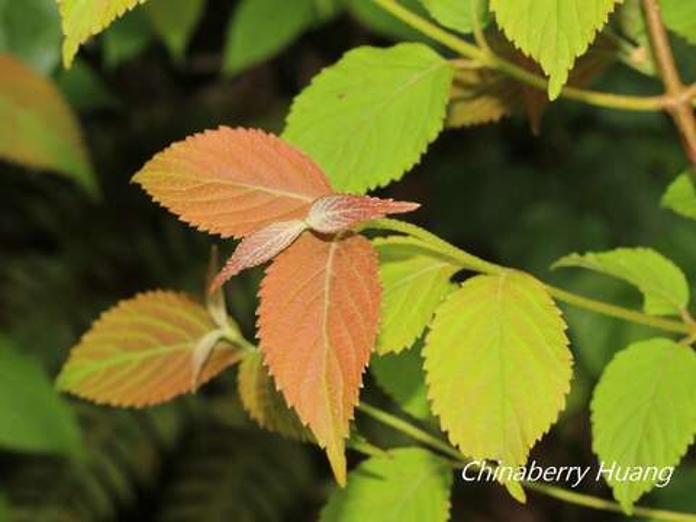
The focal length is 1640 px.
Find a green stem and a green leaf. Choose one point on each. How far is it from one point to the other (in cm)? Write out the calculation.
Green stem: at (553, 292), depth ≈ 40.8 cm
Green leaf: at (498, 366), depth ≈ 38.4 cm
Difference across the image ≈ 2.3 cm
Depth difference = 40.8 − 38.4 = 2.4 cm
Straight-line distance = √(difference across the image² + depth difference²) = √(2.3² + 2.4²) = 3.3 cm
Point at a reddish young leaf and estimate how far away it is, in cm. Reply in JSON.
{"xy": [322, 332], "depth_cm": 36.4}
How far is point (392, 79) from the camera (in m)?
0.464
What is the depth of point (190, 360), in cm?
48.0
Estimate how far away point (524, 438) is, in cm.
37.8
